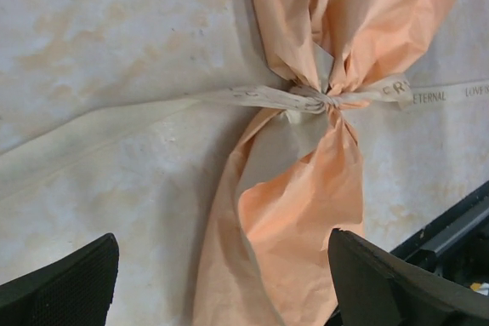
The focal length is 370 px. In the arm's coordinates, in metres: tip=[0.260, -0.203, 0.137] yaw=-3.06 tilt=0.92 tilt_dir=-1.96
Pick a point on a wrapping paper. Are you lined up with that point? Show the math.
Wrapping paper: at (288, 197)
Where the gripper would land if lowered vertically: (136, 206)
Gap right in the picture ≈ 0.094 m
Gap up in the picture ≈ 0.007 m
Picture right, in the arm's axes = (cos(yaw), sin(yaw)) = (cos(-3.06), sin(-3.06)) = (-0.997, -0.082)
Picture up, in the arm's axes = (-sin(yaw), cos(yaw)) = (0.082, -0.997)
Move = gap right × picture right + gap up × picture up = 0.094 × (-0.997, -0.082) + 0.007 × (0.082, -0.997) = (-0.093, -0.015) m
New position = tip + move = (0.260, -0.203) + (-0.093, -0.015) = (0.167, -0.218) m
Length of the move = √((-0.093)² + (-0.015)²) = 0.094 m
Lined up (within 0.02 m)? 0.094 ≥ 0.02, so no
